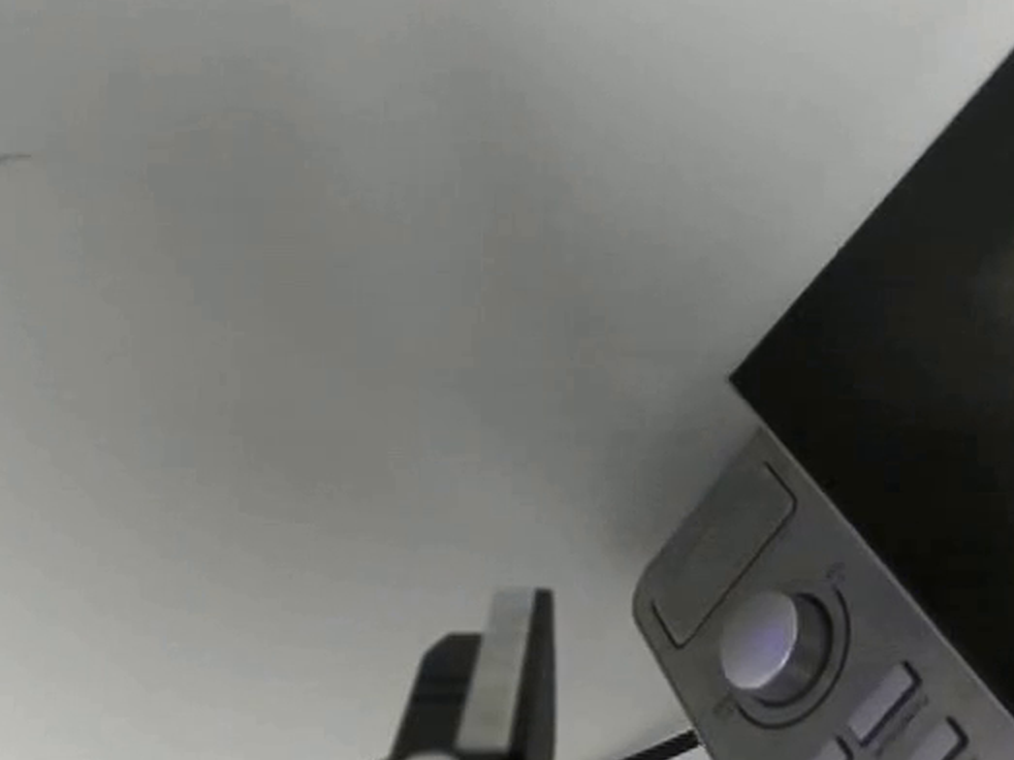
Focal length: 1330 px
Query: The round knob — how wide is it in reality?
Result: roughly 3.2 cm
Query: what is distance of the round knob to the camera
Result: Estimated at 36.4 cm.
